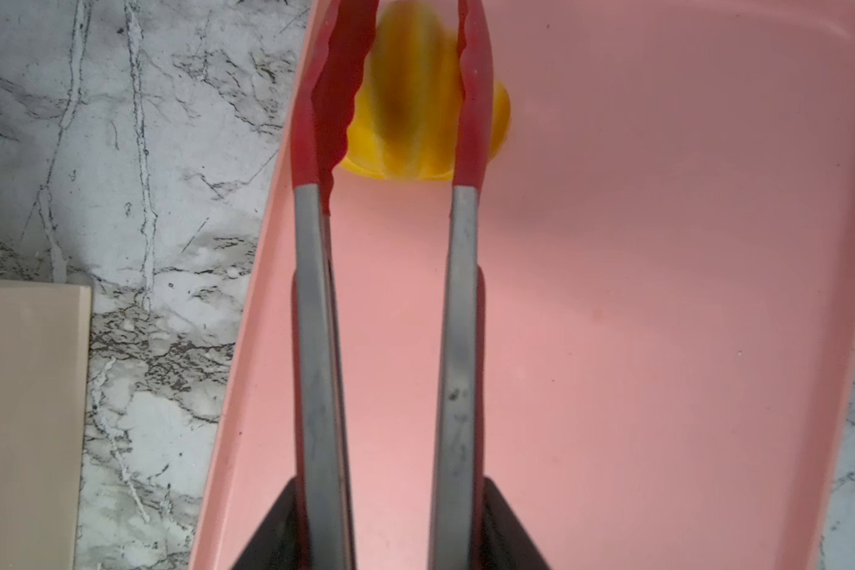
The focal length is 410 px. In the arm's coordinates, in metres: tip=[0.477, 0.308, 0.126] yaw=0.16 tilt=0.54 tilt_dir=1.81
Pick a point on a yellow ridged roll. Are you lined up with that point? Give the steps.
Yellow ridged roll: pixel (413, 100)
Going straight down, the gripper lands at: (398, 397)
Gap right in the image ≈ 0.007 m
Gap up in the image ≈ 0.115 m
Image right, in the arm's axes = (cos(yaw), sin(yaw)) = (cos(0.16), sin(0.16)) = (0.987, 0.159)
Image up, in the arm's axes = (-sin(yaw), cos(yaw)) = (-0.159, 0.987)
Move = gap right × image right + gap up × image up = 0.007 × (0.987, 0.159) + 0.115 × (-0.159, 0.987) = (-0.011, 0.115) m
Goal = tip + move = (0.477, 0.308) + (-0.011, 0.115) = (0.466, 0.423) m
Distance to move = √((-0.011)² + 0.115²) = 0.116 m
Lined up (within 0.02 m)? 0.116 ≥ 0.02, so no
